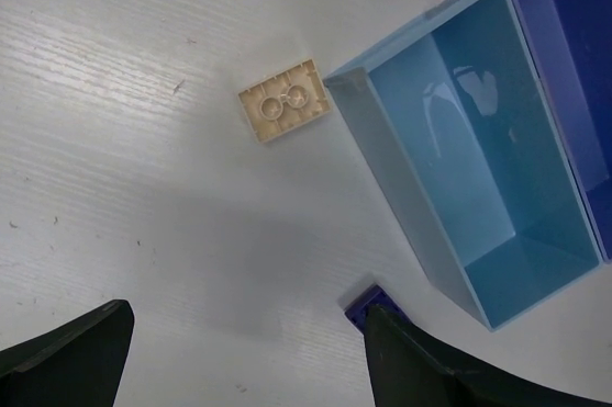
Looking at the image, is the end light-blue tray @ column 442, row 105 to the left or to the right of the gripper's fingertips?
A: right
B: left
A
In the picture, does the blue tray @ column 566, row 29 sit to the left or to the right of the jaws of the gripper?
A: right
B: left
A
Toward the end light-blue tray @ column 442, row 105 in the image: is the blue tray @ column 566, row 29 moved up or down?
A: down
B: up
A
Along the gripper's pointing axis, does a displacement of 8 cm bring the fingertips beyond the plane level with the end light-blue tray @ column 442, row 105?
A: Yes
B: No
B
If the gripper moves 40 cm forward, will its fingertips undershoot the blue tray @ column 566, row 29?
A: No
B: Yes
A
